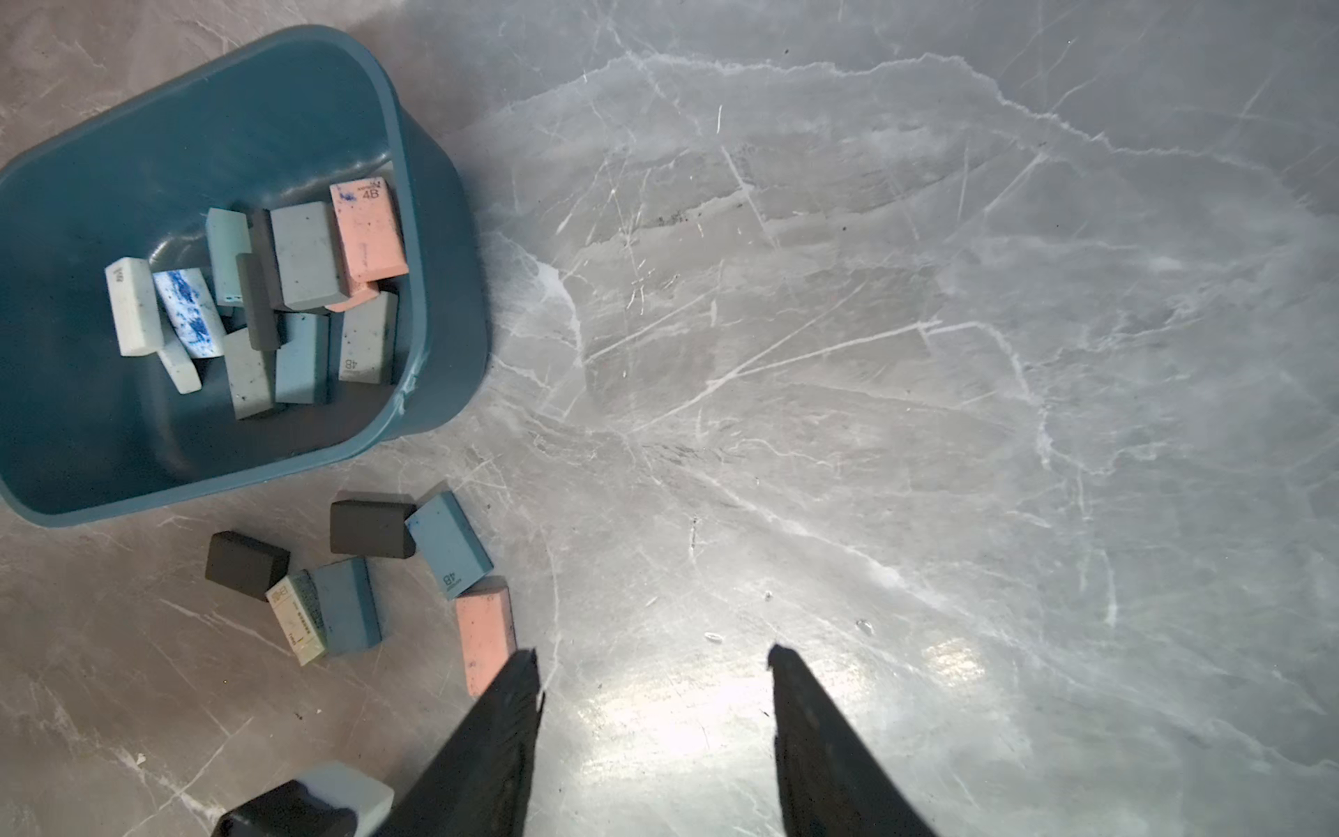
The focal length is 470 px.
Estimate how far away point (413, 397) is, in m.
0.18
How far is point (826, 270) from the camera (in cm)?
20.6
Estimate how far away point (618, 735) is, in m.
0.22
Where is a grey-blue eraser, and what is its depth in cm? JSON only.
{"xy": [453, 553], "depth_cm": 23.1}
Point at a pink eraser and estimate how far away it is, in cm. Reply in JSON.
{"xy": [374, 251], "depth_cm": 22.3}
